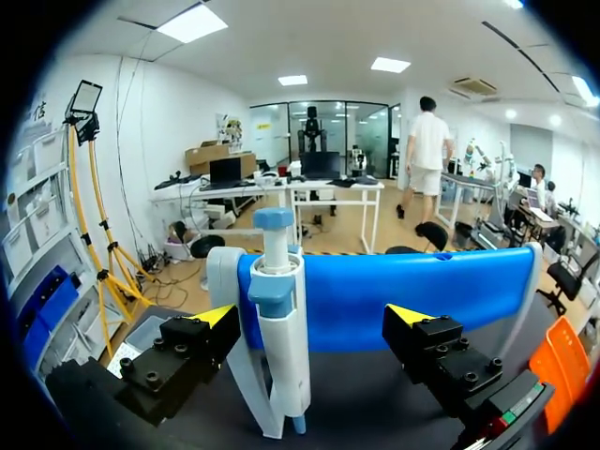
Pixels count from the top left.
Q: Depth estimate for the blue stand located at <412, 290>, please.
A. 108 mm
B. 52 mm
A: A. 108 mm
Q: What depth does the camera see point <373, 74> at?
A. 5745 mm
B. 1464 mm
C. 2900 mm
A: C. 2900 mm
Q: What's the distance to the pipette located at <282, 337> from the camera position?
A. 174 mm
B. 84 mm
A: B. 84 mm
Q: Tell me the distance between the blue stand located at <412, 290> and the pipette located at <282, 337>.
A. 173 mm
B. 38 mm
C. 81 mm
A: C. 81 mm
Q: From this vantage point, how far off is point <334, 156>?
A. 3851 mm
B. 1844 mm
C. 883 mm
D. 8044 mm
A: B. 1844 mm
